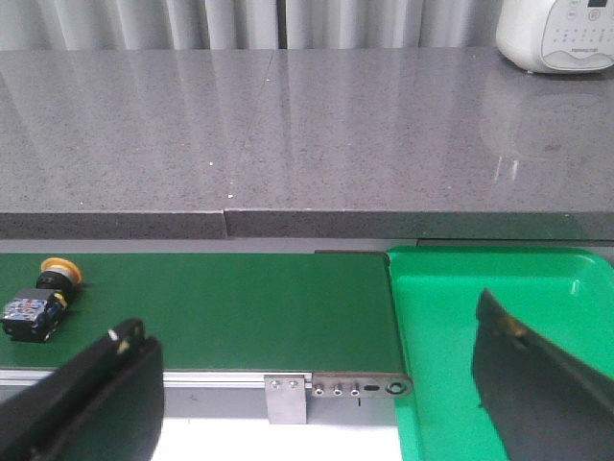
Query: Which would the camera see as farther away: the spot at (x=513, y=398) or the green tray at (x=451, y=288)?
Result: the green tray at (x=451, y=288)
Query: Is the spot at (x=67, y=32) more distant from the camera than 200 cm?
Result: no
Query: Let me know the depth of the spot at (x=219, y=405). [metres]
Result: about 0.439 m
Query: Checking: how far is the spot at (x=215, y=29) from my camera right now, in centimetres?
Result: about 102.8 cm
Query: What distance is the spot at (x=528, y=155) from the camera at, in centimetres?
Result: about 62.1 cm
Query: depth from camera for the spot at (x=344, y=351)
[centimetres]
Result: about 40.0 cm
